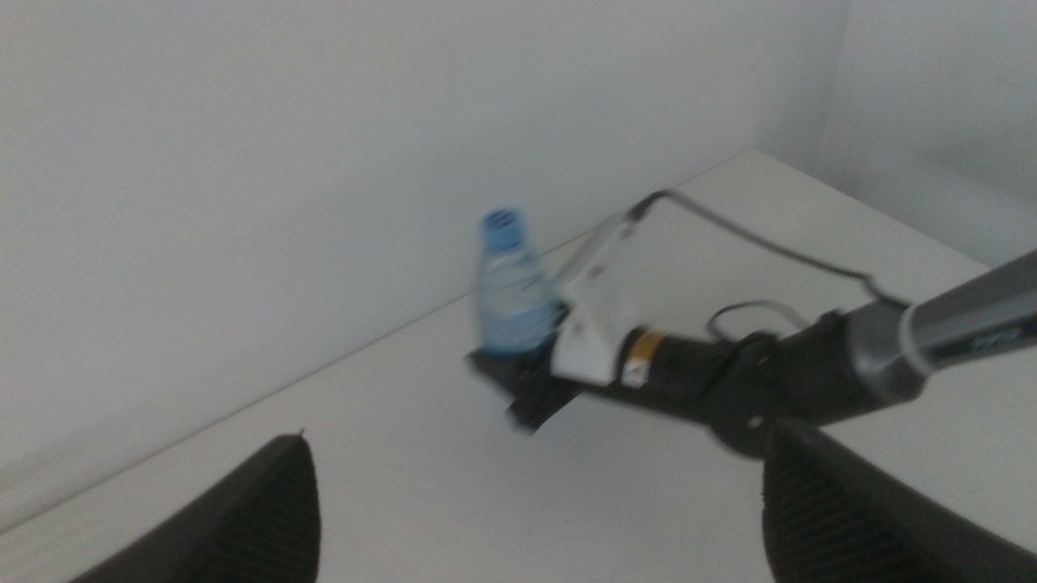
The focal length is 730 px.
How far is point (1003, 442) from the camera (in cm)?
57.6
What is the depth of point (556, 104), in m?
0.696
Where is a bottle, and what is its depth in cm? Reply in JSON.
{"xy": [516, 302], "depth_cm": 51.6}
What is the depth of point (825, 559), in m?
0.099
